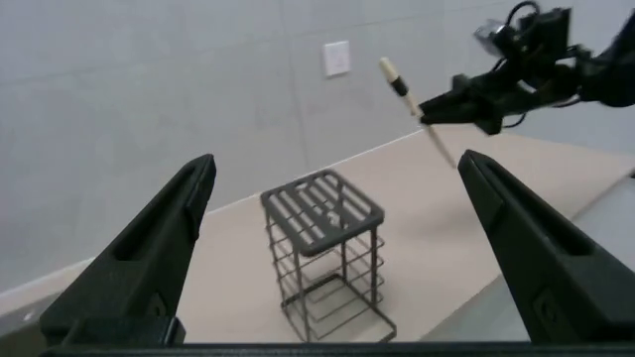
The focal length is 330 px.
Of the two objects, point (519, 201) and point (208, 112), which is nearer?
point (519, 201)

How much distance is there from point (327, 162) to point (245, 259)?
48.3 cm

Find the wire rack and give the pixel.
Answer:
[322, 247]

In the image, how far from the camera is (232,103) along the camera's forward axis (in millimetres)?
820

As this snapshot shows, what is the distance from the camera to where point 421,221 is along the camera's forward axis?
725 millimetres

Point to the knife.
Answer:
(400, 87)

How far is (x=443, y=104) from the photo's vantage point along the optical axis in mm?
475

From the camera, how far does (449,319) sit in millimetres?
503

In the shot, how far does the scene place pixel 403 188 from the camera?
34.48 inches

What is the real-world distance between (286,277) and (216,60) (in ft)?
1.73

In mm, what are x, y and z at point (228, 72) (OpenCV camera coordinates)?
(-213, -274, 796)

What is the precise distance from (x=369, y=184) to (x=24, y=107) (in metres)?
0.77

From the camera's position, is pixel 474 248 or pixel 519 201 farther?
pixel 474 248

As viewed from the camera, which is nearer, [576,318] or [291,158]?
[576,318]

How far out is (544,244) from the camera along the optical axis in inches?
3.25

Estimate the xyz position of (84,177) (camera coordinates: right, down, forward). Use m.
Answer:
(-0.478, -0.016, 0.671)

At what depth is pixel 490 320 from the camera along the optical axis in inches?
25.19

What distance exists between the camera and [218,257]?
67.6 centimetres

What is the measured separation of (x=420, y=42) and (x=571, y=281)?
1257mm
